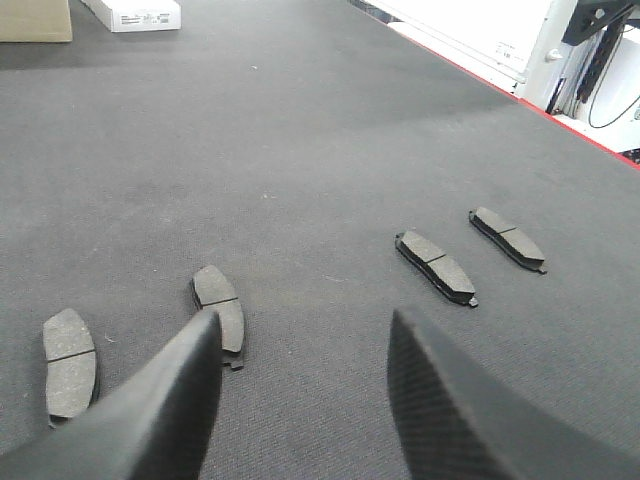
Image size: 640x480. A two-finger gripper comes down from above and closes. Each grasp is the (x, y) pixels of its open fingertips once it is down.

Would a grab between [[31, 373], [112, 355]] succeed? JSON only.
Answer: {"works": true}

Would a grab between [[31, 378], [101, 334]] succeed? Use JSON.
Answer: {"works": true}

